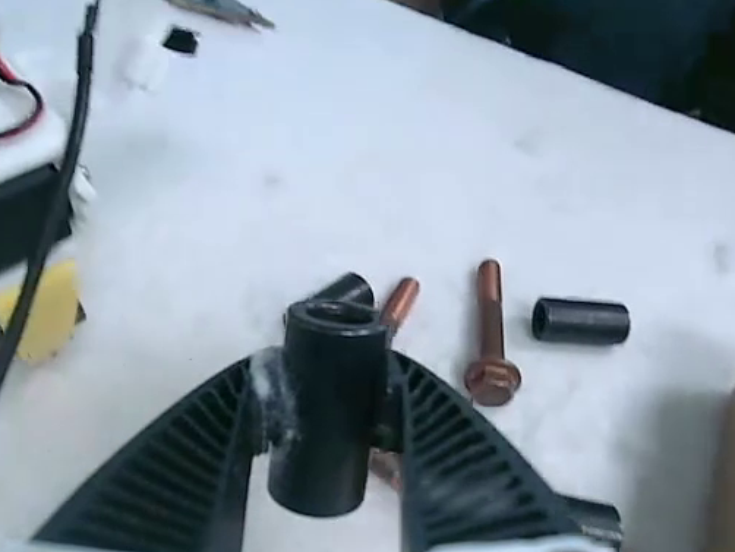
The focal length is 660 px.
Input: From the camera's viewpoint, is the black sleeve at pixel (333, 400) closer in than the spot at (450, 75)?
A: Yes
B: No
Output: A
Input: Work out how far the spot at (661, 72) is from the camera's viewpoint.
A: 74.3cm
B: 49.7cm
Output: B
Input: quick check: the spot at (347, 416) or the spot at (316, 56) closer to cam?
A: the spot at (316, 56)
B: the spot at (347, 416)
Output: B
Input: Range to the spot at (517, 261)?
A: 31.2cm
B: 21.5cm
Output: A
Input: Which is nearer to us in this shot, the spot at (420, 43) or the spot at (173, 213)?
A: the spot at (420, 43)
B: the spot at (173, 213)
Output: B
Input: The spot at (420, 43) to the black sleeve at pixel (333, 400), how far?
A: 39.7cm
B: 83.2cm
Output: A
